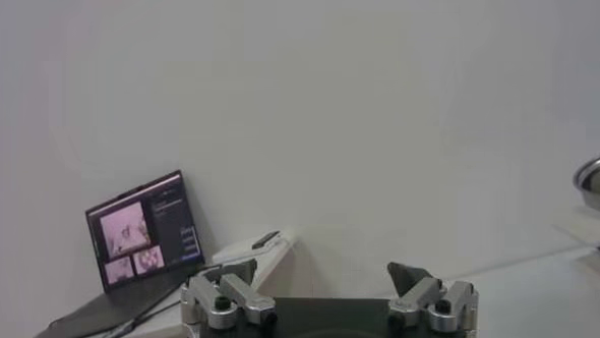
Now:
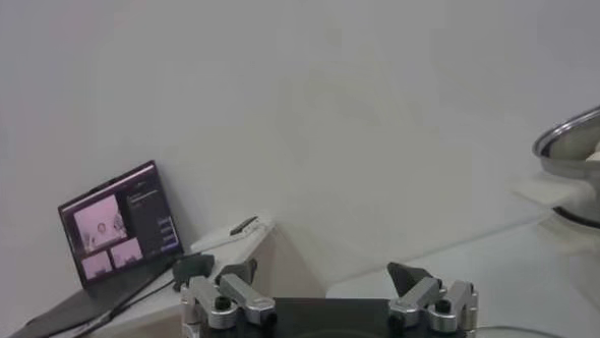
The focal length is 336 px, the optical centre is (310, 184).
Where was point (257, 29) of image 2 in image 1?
[289, 46]
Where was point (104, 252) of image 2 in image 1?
[127, 258]
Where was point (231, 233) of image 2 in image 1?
[253, 247]
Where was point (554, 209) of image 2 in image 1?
[599, 248]
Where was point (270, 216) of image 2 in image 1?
[292, 231]
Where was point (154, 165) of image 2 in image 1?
[180, 175]
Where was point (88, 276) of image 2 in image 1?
[110, 280]
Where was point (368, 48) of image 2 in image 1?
[399, 68]
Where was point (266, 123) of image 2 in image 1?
[293, 139]
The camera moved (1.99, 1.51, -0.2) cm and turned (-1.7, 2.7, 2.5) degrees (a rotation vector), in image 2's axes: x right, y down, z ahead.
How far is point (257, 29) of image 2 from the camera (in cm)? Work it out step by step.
Same point in image 1: (289, 46)
Lens distortion: small
Corrected for the turn = (289, 46) rotated by (1.7, -2.7, -2.5) degrees = (266, 35)
Shift in x = 266 - 257 = 9 px, too small to triangulate
Estimated depth: about 72.4 cm
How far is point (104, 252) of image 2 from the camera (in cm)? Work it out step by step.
Same point in image 1: (127, 258)
Lens distortion: small
Corrected for the turn = (127, 258) rotated by (1.7, -2.7, -2.5) degrees = (111, 258)
Shift in x = 111 - 104 = 7 px, too small to triangulate
Estimated depth: about 89.8 cm
